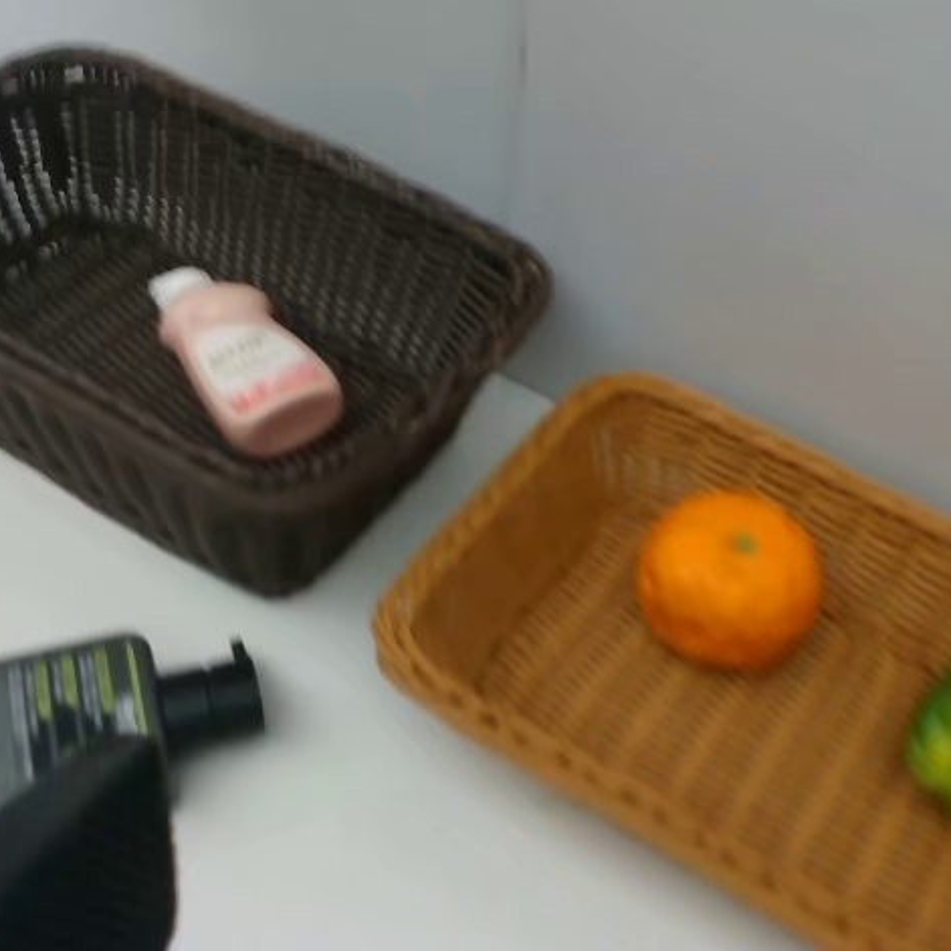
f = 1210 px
The width of the orange is 2.9 inches.
The physical width of the pink white-capped bottle comes out to 1.8 inches.
The tan basket lies at roughly 19.1 inches from the camera.
Measured in 3D, the distance from the pink white-capped bottle near x=265, y=386 to the tan basket near x=768, y=780 is 10.4 inches.
The camera sees the orange at a depth of 19.0 inches.
